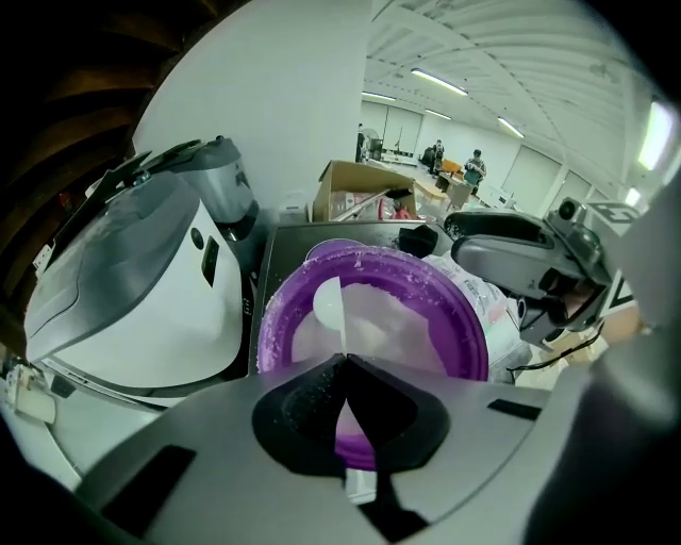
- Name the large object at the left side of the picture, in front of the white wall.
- A white and grey kitchen-style appliance
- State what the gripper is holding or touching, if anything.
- The gripper is holding a white scoop or spoon by its handle.
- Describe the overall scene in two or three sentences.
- A gripper works over a purple tub of white, grainy material in a bright indoor room. Rounded white and grey appliances stand on the left, with an open cardboard box behind the tub and another robotic device on the right. In the background are desks, ceiling lights and at least one person.
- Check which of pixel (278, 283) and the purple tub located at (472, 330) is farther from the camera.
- pixel (278, 283)
